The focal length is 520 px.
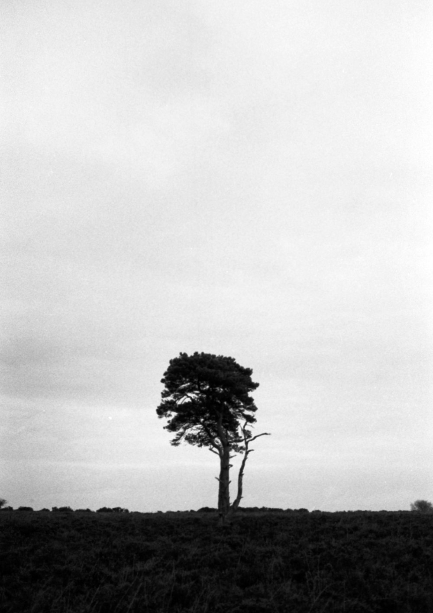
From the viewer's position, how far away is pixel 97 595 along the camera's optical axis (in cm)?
1102

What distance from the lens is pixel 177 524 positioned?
25656 mm

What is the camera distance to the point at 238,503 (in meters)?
29.0

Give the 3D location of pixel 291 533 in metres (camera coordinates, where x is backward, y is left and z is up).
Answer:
(-20.61, -2.98, -9.00)

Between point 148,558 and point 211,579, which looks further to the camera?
point 148,558

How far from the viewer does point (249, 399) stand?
116ft

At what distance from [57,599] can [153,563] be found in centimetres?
408

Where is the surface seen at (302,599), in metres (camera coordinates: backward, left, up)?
(-10.65, -1.76, -6.00)

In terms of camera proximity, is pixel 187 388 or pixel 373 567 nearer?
pixel 373 567

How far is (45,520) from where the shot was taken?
2661 cm

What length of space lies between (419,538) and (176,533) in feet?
31.7

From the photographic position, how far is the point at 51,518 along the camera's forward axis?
95.7 feet

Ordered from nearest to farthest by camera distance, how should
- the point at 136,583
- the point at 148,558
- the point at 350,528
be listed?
1. the point at 136,583
2. the point at 148,558
3. the point at 350,528

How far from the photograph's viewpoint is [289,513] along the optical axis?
3662cm

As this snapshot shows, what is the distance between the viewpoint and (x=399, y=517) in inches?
1072

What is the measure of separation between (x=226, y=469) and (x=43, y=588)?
22.2 metres

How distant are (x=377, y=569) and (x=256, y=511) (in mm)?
31115

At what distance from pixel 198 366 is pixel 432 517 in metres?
16.1

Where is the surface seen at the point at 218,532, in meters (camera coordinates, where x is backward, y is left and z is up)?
(-21.25, -0.10, -9.24)

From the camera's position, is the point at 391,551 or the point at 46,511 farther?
the point at 46,511

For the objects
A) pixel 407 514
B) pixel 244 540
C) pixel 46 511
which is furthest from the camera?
pixel 46 511

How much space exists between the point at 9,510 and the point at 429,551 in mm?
39201

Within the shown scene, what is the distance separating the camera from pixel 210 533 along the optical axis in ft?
68.8
